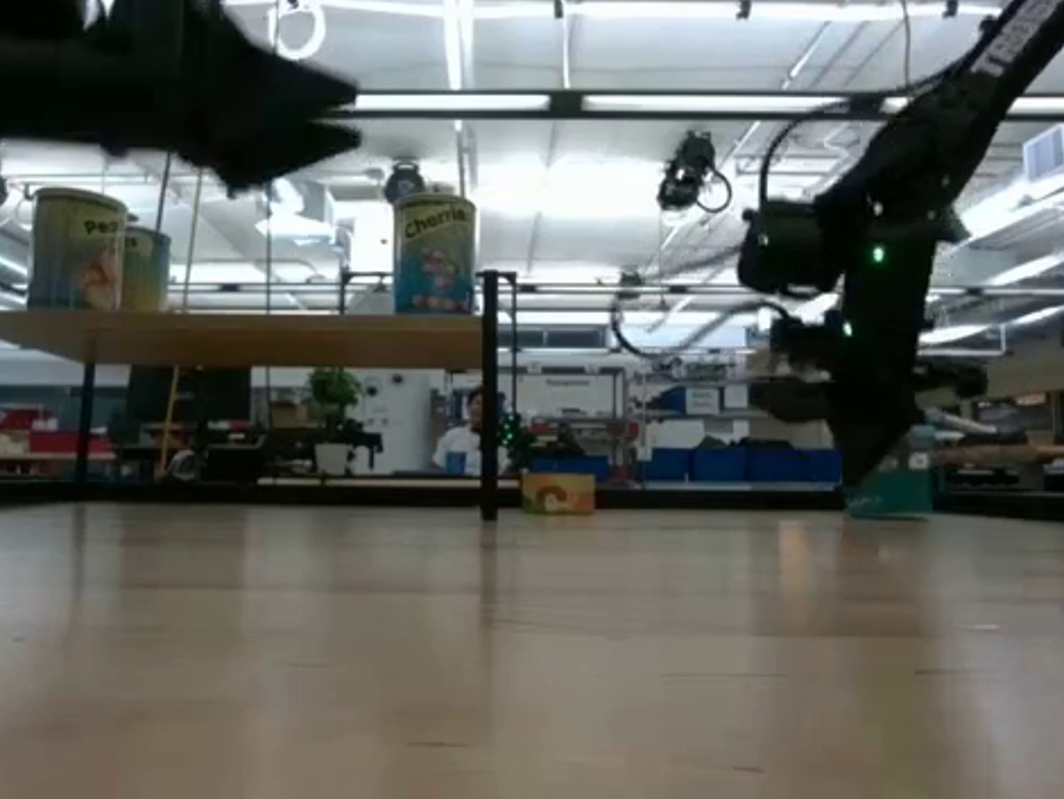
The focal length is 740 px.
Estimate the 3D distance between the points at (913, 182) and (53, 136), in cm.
54.2
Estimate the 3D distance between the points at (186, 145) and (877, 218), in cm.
49.6
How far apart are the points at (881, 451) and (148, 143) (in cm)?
55.5
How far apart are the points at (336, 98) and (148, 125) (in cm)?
10.4
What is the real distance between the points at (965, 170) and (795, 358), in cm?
17.9
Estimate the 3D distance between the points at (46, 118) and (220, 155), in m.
0.096
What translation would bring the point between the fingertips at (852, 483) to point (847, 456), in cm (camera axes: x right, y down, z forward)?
-1.3, -2.4, -1.9
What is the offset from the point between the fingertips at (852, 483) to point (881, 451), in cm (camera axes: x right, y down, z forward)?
0.8, -2.8, -2.9
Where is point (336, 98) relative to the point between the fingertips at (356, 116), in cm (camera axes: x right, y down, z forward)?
-0.4, 0.6, -4.2
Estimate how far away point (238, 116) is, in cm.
36.8
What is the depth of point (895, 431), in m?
0.562
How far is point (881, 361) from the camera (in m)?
0.538
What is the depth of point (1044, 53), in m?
0.486
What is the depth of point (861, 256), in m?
0.526
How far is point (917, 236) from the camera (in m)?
0.504
